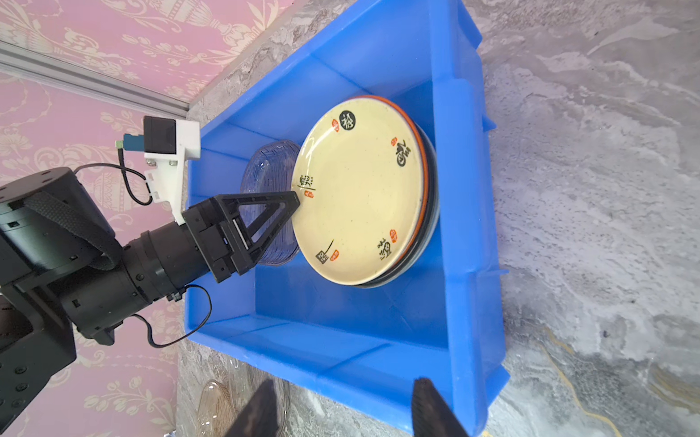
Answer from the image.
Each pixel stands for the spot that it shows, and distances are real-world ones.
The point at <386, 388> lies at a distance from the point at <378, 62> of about 22.2 centimetres.
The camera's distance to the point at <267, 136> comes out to 37.3 centimetres.
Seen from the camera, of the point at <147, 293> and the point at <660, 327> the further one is the point at <147, 293>.
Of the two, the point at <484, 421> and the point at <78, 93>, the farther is the point at <78, 93>.
